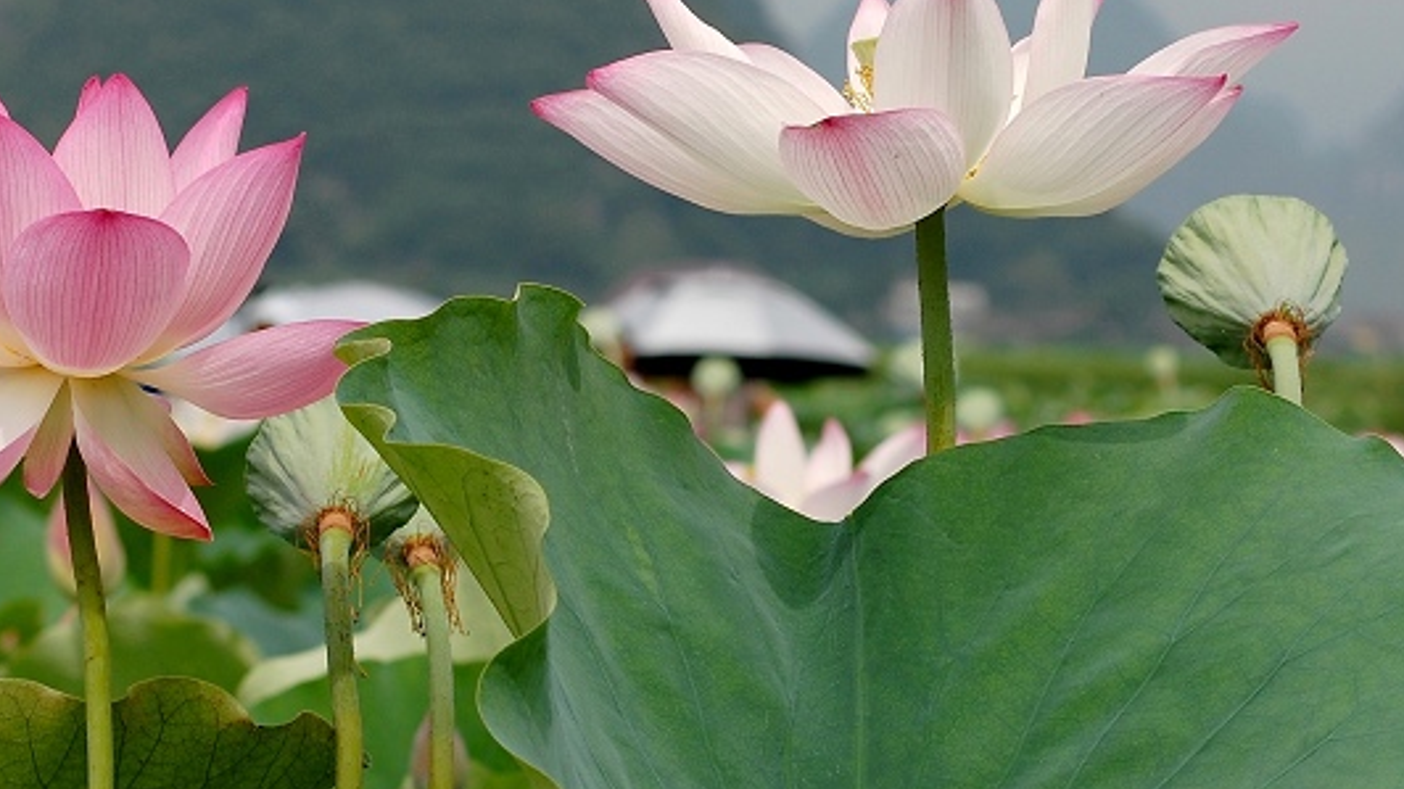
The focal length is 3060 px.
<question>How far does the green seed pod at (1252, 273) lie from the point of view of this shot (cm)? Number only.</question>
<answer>105.3</answer>
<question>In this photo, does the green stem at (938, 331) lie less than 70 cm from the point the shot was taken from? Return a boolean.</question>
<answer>False</answer>
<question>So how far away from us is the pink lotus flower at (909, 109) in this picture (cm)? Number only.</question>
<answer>99.1</answer>
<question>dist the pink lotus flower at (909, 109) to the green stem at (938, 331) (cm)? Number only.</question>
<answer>7.2</answer>
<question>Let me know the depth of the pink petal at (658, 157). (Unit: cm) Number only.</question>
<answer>102.0</answer>
